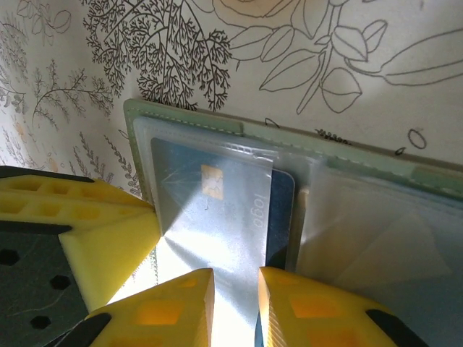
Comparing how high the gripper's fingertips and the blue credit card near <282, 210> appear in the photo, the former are lower.
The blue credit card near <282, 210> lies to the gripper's right.
